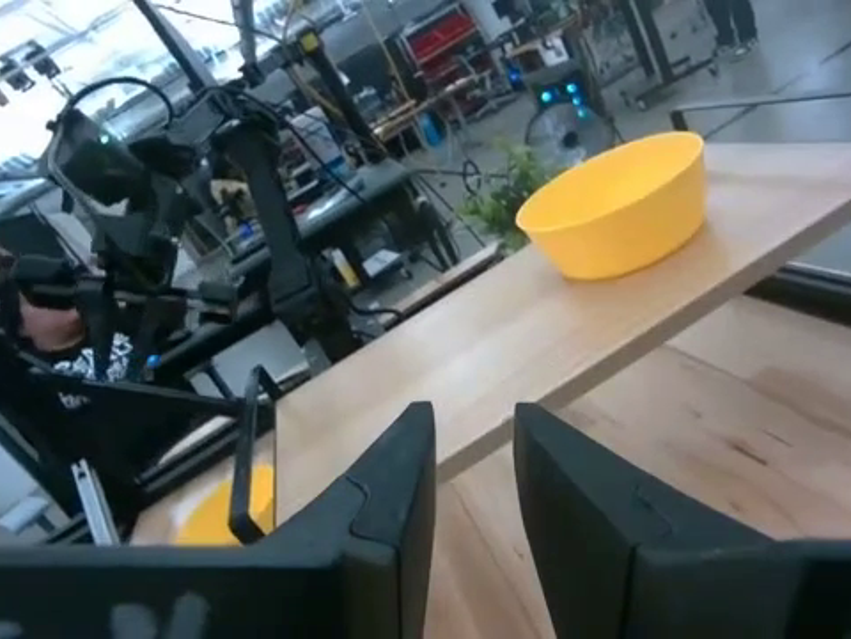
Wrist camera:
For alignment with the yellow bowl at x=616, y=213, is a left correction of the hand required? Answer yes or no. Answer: No
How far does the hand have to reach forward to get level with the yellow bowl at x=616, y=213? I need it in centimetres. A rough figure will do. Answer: 22 cm
